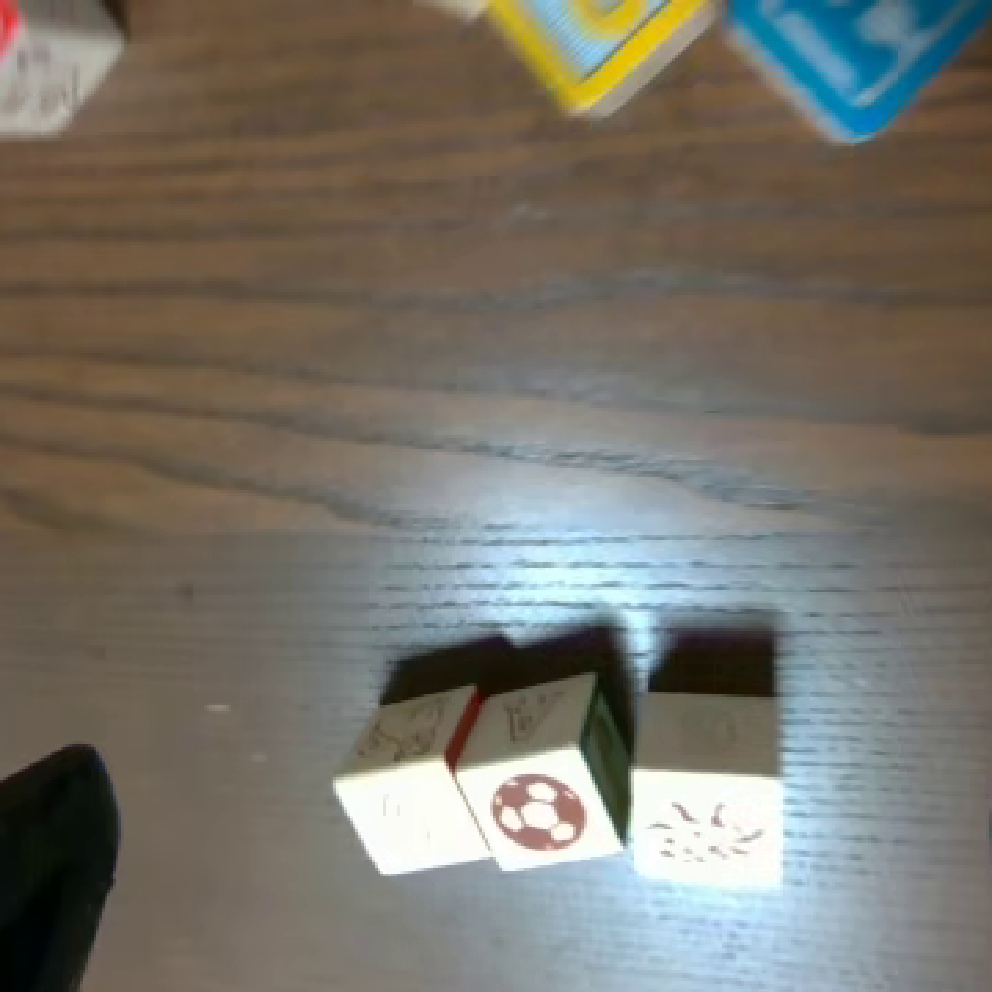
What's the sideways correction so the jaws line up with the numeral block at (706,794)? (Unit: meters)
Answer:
0.035 to the right
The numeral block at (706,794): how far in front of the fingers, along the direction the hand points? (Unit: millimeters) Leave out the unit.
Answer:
71
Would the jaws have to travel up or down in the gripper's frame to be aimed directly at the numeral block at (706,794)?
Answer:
down
